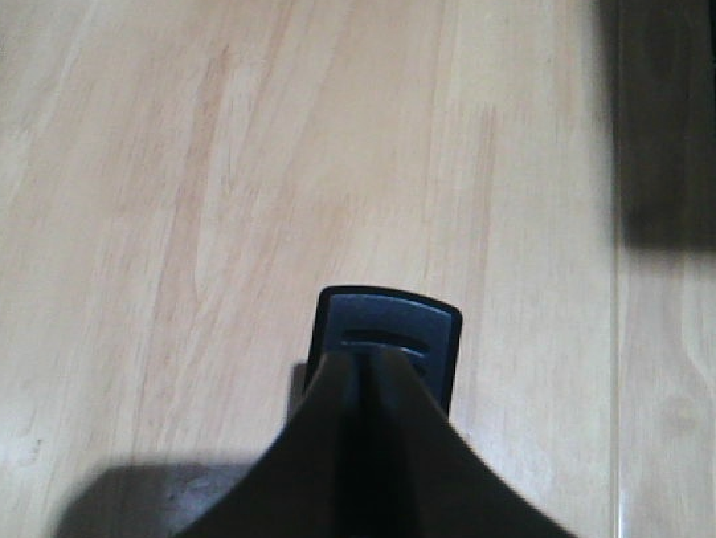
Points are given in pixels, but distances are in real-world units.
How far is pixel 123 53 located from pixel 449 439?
0.809ft

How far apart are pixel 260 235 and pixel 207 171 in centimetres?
3.5

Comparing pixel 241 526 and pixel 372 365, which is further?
pixel 372 365

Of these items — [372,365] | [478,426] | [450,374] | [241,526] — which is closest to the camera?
[241,526]

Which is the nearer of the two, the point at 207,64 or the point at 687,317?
the point at 687,317

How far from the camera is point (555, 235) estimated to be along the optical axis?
24.5 cm

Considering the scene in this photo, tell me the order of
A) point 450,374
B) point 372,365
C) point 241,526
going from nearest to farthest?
point 241,526
point 372,365
point 450,374

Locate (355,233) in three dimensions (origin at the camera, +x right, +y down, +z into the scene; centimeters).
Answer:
(-0.1, -1.3, 24.5)

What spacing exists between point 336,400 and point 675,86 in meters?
0.238

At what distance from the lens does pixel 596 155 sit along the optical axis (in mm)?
258

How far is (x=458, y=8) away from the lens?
28.8 cm

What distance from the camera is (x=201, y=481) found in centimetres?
21.3

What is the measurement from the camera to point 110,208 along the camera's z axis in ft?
0.815

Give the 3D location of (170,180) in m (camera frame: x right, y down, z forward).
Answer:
(-0.073, -0.034, 0.253)

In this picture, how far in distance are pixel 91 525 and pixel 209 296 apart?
3.10 inches

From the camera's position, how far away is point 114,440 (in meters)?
0.218

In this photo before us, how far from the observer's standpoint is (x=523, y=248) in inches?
9.58

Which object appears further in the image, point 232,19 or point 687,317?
point 232,19

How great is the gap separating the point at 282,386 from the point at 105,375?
6.0cm

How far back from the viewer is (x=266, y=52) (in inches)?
10.89

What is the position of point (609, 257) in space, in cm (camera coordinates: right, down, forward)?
(9.2, -0.4, 24.2)

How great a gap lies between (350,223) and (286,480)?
0.569 ft

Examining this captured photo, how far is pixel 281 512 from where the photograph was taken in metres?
0.071
